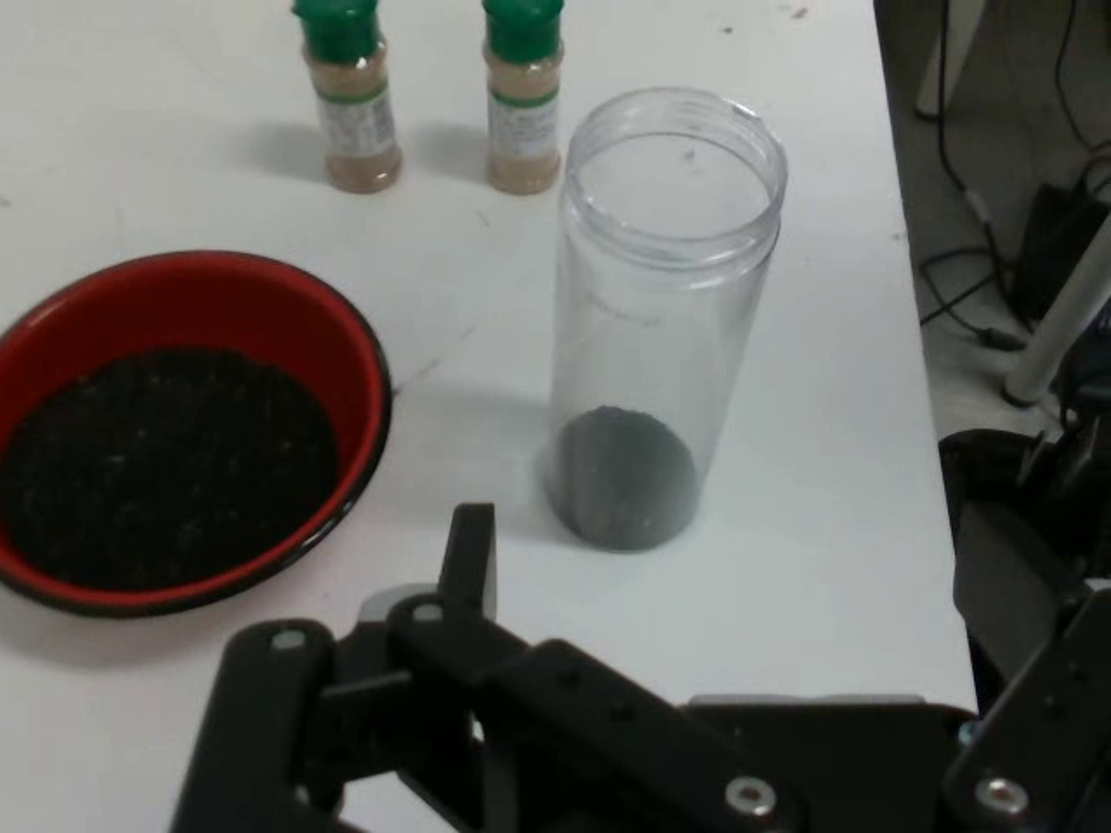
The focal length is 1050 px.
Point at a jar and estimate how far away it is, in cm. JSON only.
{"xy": [677, 172], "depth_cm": 29.9}
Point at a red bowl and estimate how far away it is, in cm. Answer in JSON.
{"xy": [261, 308], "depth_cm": 42.5}
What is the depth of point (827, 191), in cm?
53.5
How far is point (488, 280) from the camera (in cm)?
49.6
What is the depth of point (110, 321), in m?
0.42
